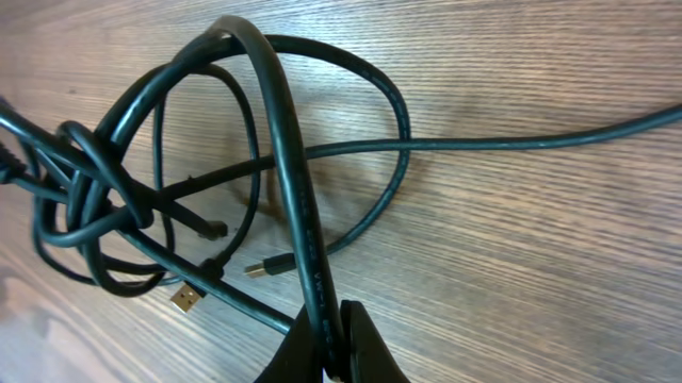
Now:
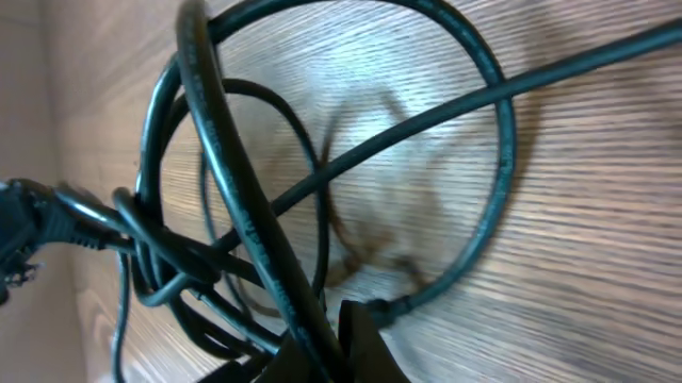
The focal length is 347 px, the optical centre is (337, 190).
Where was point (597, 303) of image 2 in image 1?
[450, 204]
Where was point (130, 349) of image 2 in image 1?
[41, 290]
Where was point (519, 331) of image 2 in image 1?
[405, 226]
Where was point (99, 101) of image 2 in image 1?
[26, 20]
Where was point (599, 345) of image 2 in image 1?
[448, 229]
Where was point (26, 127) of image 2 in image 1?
out of view
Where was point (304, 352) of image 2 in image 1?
on the gripper
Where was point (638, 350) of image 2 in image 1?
[467, 230]
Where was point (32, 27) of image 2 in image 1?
out of view
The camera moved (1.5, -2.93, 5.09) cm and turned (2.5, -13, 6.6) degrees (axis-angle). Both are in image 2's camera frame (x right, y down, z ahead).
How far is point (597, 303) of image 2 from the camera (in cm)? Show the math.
In image 1: (450, 204)
Lens distortion: small
Without the rotation = (450, 204) rotated by (-2.5, 13, -6.6) degrees = (548, 202)
Disparity in y = 202 − 303 = -101 px
Pixels from centre = 202 − 190 = 12 px
Depth = (focal length × move down − pixels from centre × move ahead) / disparity = (347 × (-2.93) − 12 × 5.09) / (-101) = (-1016.71 − 61.08) / (-101) = -1077.79 / (-101) = 10.7 cm
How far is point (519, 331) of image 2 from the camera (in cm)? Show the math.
In image 1: (405, 226)
Lens distortion: small
Without the rotation = (405, 226) rotated by (-2.5, 13, -6.6) degrees = (498, 231)
Disparity in y = 231 − 331 = -100 px
Pixels from centre = 231 − 190 = 41 px
Depth = (focal length × move down − pixels from centre × move ahead) / disparity = (347 × (-2.93) − 41 × 5.09) / (-100) = (-1016.71 − 208.69) / (-100) = -1225.4 / (-100) = 12.3 cm
